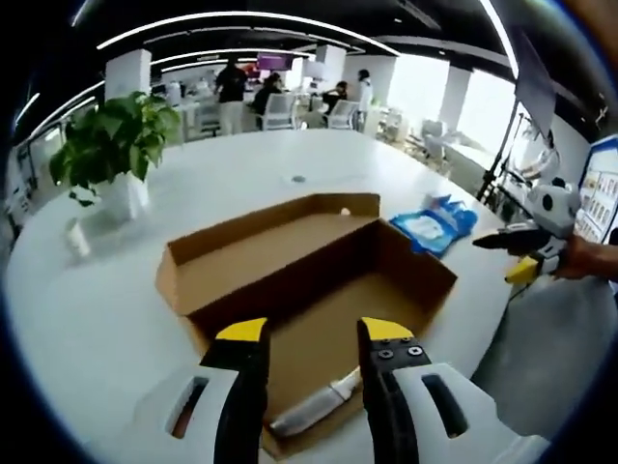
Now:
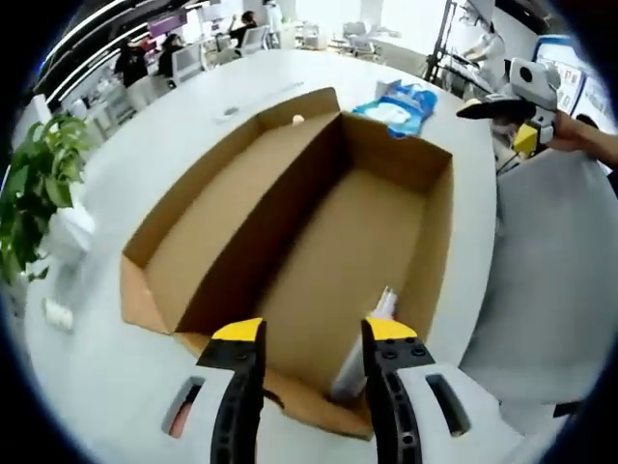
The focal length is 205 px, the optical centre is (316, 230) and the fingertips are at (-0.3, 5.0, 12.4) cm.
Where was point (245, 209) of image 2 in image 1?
[270, 269]
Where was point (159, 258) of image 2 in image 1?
[194, 267]
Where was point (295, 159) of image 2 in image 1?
[325, 247]
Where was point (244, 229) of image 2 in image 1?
[258, 285]
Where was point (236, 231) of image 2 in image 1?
[253, 282]
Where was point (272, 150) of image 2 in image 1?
[313, 231]
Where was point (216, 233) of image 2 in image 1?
[240, 274]
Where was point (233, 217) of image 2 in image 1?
[257, 270]
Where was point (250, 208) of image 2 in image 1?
[273, 270]
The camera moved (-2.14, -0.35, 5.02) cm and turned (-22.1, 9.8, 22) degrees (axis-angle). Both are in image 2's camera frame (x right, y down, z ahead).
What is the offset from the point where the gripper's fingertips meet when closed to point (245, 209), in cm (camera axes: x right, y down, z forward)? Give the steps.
Same point in image 1: (270, 269)
Lens distortion: small
With the camera's turn undone = (270, 269) rotated by (22.1, -9.8, -22) degrees = (236, 213)
Parallax in x = 236 - 245 = -9 px, too small to triangulate
Depth ≈ 16.0 cm
Right of the camera ≈ -5.7 cm
Down from the camera ≈ -1.8 cm
From the fingertips = (right, down, depth) - fingertips = (-5.7, -1.8, 16.0) - (-0.3, 5.0, 12.4) = (-5.4, -6.8, 3.6) cm
Between the fingers? no
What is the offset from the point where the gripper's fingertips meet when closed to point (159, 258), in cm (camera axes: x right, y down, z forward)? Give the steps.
Same point in image 1: (194, 267)
Lens distortion: too large to triangulate
Depth ≈ 18.2 cm
Right of the camera ≈ -17.8 cm
Down from the camera ≈ 3.2 cm
From the fingertips = (right, down, depth) - fingertips = (-17.8, 3.2, 18.2) - (-0.3, 5.0, 12.4) = (-17.5, -1.8, 5.8) cm
Between the fingers? no
